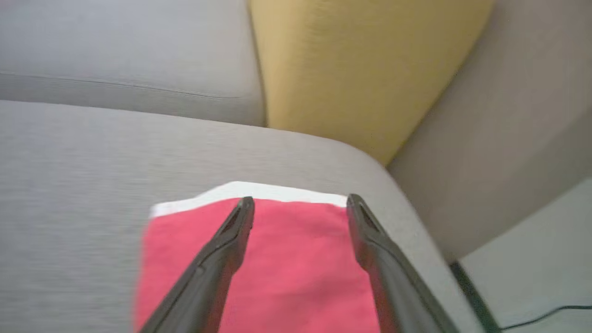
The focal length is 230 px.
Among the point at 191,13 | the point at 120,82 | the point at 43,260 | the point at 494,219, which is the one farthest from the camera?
the point at 191,13

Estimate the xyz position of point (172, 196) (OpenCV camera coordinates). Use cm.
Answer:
(-10.8, 1.0, 19.9)

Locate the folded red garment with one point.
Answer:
(296, 264)

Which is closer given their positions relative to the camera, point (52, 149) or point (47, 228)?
point (47, 228)

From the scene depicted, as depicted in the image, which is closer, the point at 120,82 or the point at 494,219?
the point at 120,82

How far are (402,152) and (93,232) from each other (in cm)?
55.9

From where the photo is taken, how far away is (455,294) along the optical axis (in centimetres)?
22.9

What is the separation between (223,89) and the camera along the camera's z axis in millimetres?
445

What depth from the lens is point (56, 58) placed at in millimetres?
353

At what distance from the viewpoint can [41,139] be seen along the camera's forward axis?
0.668 ft

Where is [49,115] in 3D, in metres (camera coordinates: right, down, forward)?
(-0.263, -0.075, 0.231)

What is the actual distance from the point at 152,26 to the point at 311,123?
44.2 cm

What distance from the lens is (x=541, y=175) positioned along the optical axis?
0.383 metres

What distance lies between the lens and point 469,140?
1.317 feet

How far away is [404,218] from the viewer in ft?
0.941

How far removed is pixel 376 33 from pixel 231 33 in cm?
48.6

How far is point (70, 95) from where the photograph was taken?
0.357m

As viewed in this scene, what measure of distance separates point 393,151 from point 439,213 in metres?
0.169
